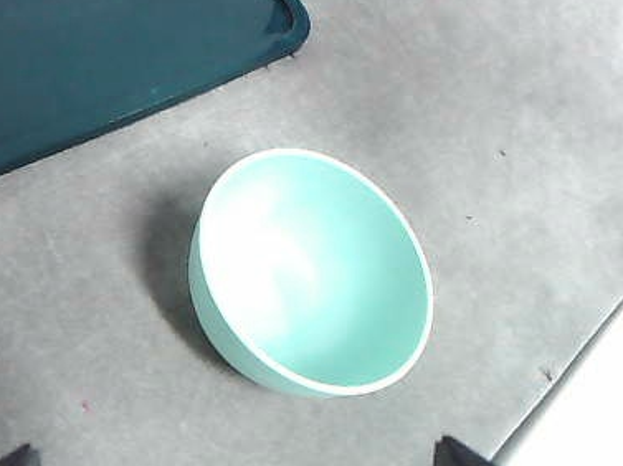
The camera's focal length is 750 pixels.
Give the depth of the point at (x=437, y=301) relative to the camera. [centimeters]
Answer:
About 44.4 centimeters.
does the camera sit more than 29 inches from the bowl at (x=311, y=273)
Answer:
No.
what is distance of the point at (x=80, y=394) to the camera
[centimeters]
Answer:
About 30.9 centimeters.
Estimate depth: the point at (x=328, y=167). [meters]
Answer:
About 0.374 meters.
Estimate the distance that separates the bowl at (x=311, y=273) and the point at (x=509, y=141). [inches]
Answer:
About 8.5 inches.
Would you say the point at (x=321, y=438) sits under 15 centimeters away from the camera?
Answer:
No.
